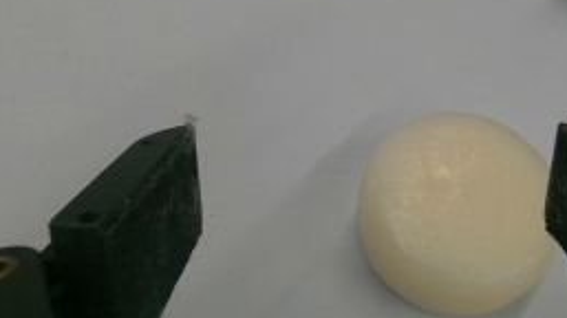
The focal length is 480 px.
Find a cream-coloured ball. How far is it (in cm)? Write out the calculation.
Position in the image: (459, 246)
Endpoints: (444, 113), (465, 315)
Size in pixels = √((465 − 444)² + (315 − 113)²) = 203 px
Actual size ≈ 6.6 cm
Depth = focal length × actual size ÷ size in pixels = 480 × 6.6 ÷ 203 = 15.6 cm
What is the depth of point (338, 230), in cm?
17.8
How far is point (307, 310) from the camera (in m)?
0.163
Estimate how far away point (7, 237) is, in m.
0.174
